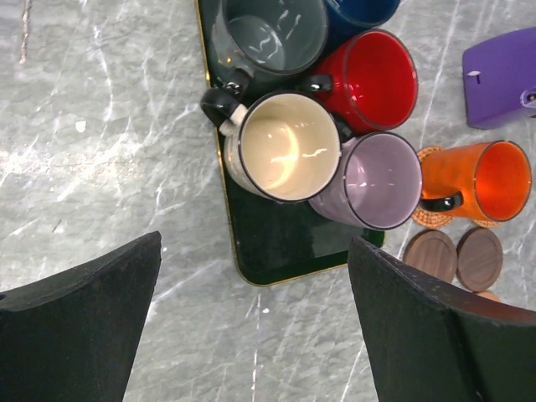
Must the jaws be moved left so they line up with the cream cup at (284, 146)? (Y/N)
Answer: N
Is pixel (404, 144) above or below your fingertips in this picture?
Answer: above
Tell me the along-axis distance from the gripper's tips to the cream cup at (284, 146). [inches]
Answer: 7.1 in
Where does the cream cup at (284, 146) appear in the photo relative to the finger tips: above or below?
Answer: above
